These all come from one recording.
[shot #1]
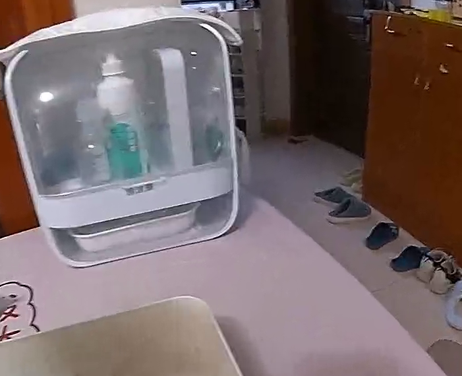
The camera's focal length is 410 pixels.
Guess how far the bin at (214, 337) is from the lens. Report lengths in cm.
28.1 centimetres

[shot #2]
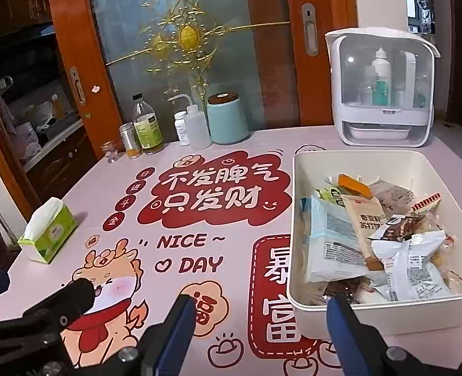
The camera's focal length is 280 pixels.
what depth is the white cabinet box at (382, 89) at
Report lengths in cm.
57.6 centimetres

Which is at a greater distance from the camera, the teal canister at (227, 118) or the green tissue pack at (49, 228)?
the teal canister

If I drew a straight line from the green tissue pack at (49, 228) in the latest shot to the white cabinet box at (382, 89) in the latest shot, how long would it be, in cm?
84.3 centimetres

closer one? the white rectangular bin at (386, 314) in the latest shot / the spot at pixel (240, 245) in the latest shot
the white rectangular bin at (386, 314) in the latest shot

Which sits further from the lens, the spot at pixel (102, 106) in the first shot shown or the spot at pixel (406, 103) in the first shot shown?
the spot at pixel (406, 103) in the first shot shown

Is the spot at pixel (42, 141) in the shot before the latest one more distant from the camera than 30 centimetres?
yes

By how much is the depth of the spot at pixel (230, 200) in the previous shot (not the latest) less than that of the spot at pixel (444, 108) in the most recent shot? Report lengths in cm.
198.2 centimetres

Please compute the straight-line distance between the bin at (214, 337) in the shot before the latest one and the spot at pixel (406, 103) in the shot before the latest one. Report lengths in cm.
183.2 centimetres

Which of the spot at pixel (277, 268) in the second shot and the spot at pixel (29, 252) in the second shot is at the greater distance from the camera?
the spot at pixel (29, 252) in the second shot

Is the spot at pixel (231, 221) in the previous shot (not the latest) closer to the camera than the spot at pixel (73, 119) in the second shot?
yes

